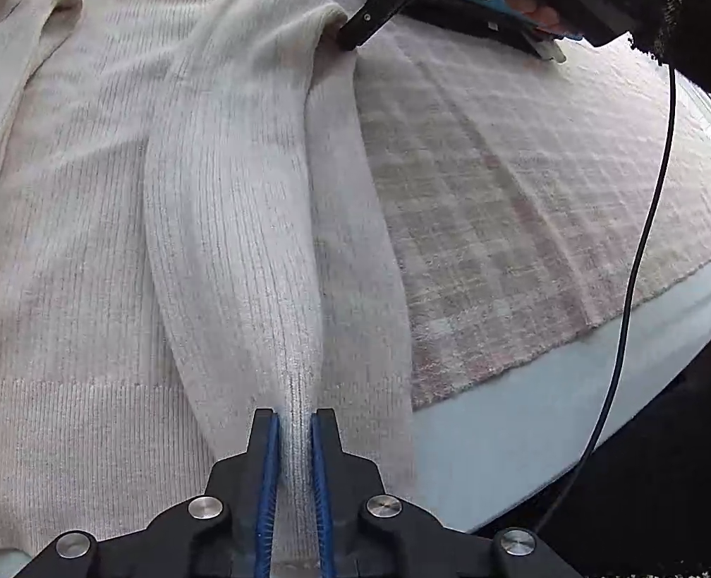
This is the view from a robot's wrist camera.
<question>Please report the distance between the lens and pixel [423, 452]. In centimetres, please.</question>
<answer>18.5 cm</answer>
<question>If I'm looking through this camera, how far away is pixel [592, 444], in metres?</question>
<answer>0.213 m</answer>
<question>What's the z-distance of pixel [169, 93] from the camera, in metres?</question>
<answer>0.199 m</answer>
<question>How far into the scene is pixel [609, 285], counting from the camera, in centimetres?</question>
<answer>28.8 cm</answer>
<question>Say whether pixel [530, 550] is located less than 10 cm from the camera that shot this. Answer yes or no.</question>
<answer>yes</answer>
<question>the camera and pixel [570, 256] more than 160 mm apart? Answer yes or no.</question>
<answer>yes</answer>
